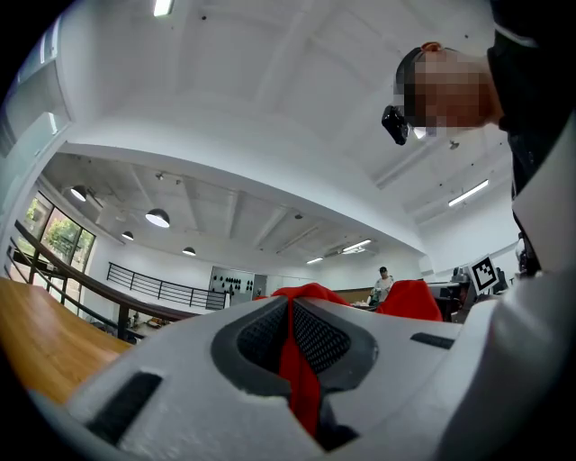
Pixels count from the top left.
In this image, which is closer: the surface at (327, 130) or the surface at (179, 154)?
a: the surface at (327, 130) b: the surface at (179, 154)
b: the surface at (179, 154)
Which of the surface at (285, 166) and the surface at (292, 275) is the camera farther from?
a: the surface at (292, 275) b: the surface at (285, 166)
a: the surface at (292, 275)
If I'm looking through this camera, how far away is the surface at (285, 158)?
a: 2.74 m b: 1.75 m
b: 1.75 m
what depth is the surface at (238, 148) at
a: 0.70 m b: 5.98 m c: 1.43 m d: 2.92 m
c: 1.43 m
